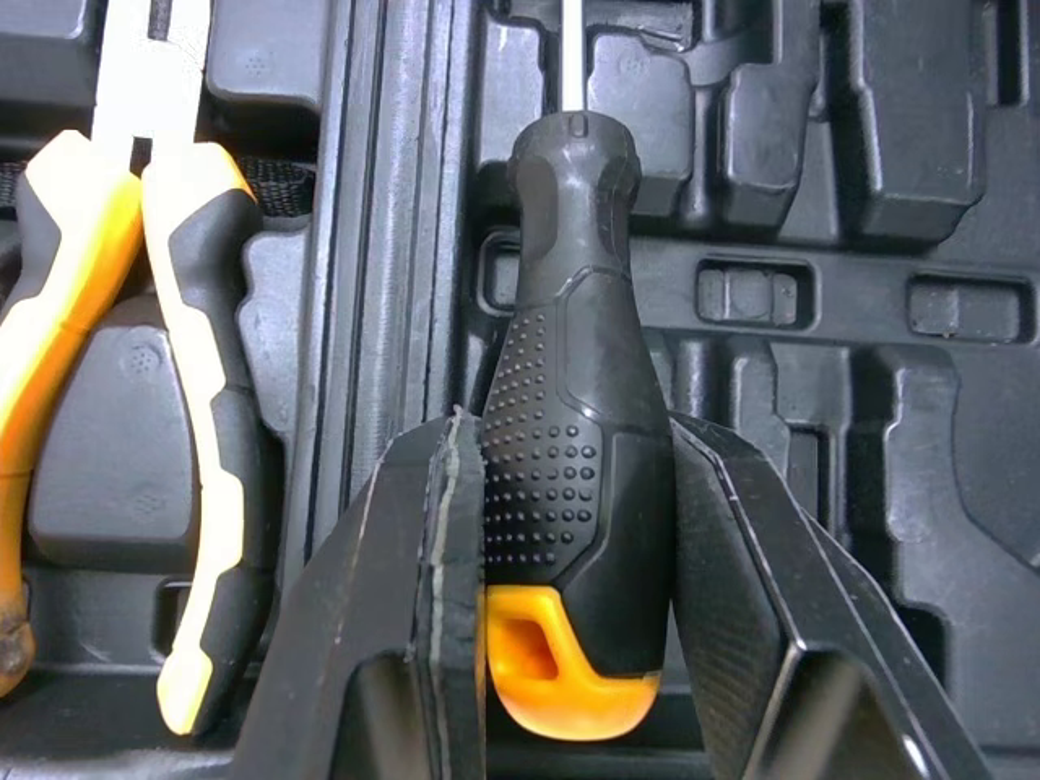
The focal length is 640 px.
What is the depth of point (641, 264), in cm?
12.1
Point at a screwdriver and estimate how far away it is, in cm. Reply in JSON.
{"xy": [579, 494], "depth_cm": 7.7}
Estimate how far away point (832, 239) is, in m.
0.121
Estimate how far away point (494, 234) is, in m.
0.121
